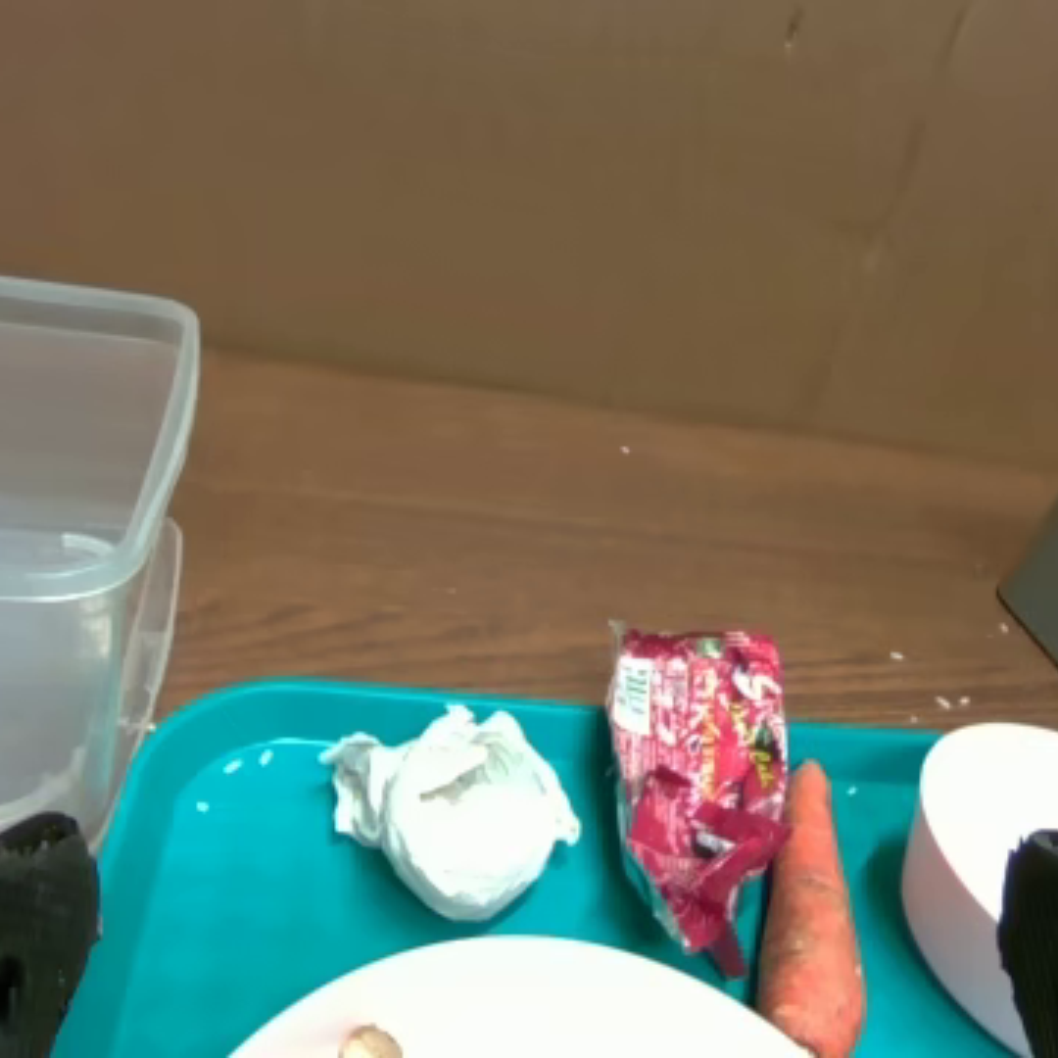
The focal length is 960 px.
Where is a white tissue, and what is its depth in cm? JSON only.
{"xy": [448, 797], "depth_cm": 28.2}
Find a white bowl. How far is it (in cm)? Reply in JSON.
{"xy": [1015, 780], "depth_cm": 33.9}
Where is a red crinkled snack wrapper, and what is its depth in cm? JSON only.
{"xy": [697, 695], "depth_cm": 34.6}
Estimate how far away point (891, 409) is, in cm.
68.8
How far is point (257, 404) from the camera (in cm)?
54.2
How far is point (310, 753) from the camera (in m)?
0.323
